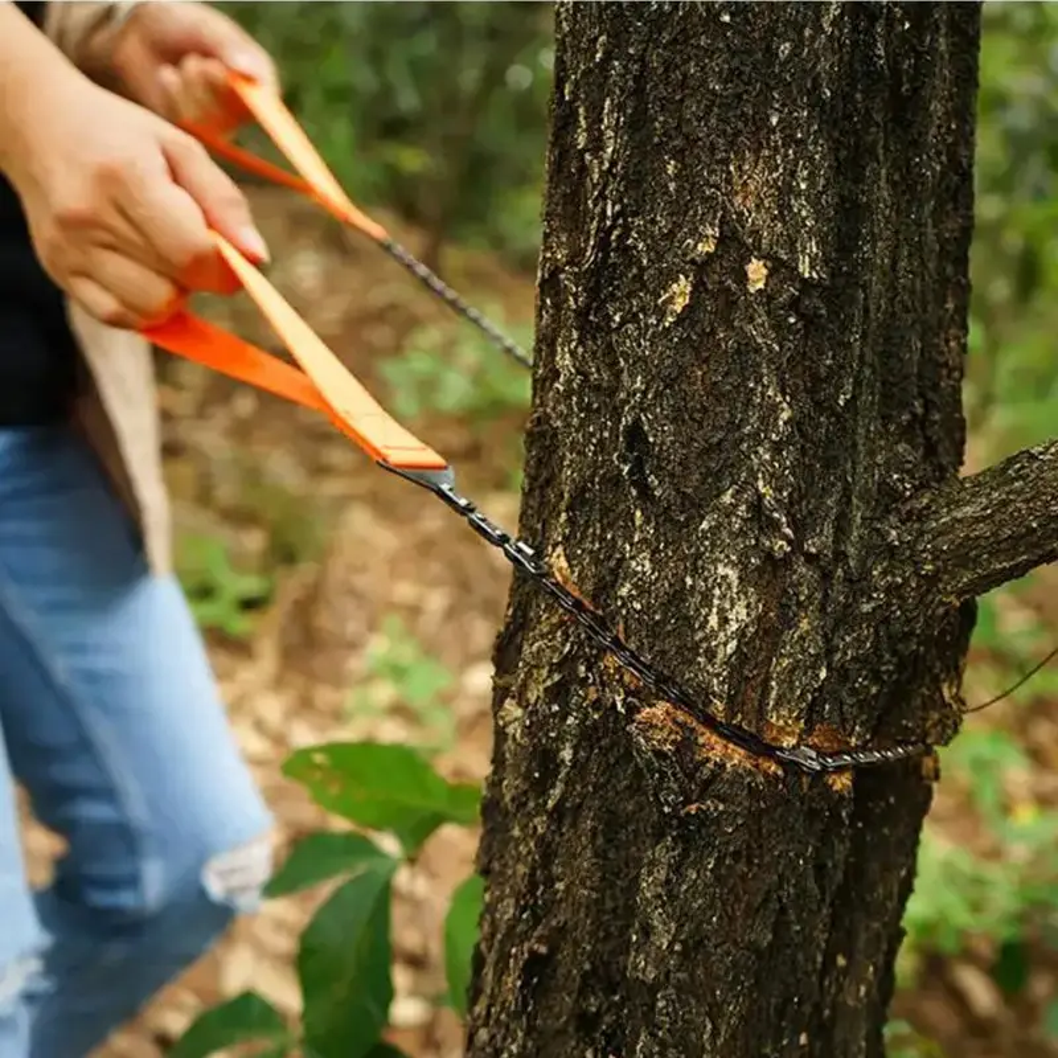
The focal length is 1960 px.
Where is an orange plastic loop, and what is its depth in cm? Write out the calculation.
Pixel: (287, 378)
Endpoints: (181, 310), (443, 468)
Apparent size = √((443 - 181)² + (468 - 310)²) = 306 px
Physical size ≈ 10.7 cm
Distance from the camera = focal length · physical size / apparent size = 1960 · 10.7 / 306 = 68.5 cm
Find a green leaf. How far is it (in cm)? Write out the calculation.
Pixel: (382, 788)
Endpoints: (287, 759), (476, 816)
Apparent size = √((476 - 287)² + (816 - 759)²) = 197 px
Physical size ≈ 8.6 cm
Distance from the camera = focal length · physical size / apparent size = 1960 · 8.6 / 197 = 85.6 cm
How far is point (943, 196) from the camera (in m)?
0.672
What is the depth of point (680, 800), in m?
0.655
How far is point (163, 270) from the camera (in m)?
0.731
